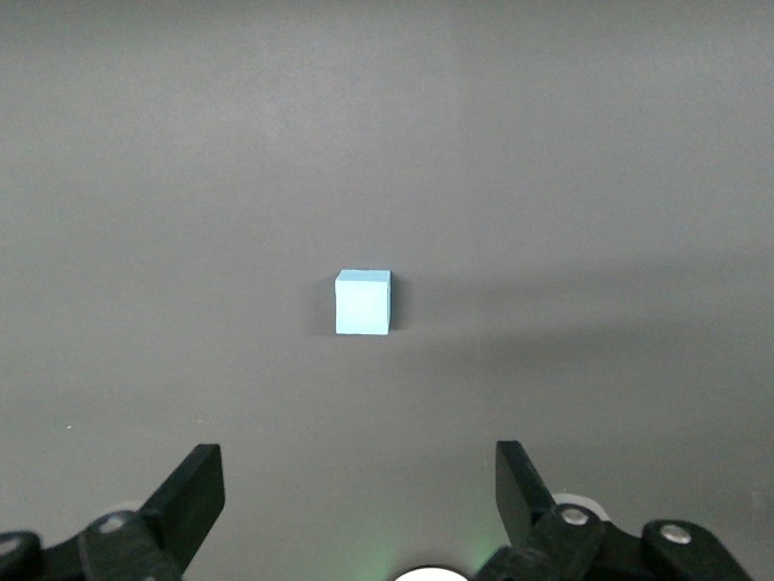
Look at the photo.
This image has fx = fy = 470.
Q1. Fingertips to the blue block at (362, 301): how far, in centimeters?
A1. 35.8 cm

